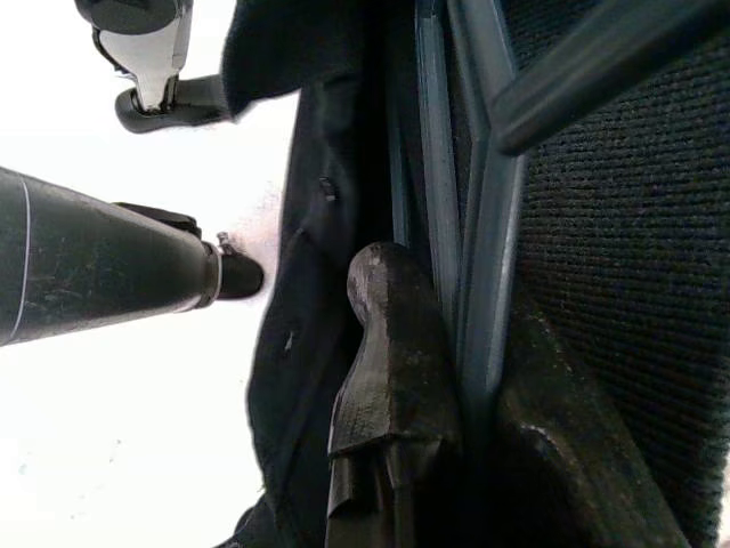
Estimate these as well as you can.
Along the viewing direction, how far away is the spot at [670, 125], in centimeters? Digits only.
7.0
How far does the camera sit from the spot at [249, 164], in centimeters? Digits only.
66.5
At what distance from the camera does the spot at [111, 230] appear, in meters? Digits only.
0.230
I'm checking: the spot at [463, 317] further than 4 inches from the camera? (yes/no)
No
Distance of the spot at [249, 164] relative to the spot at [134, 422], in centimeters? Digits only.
40.3
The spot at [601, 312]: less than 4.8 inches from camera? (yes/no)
Yes
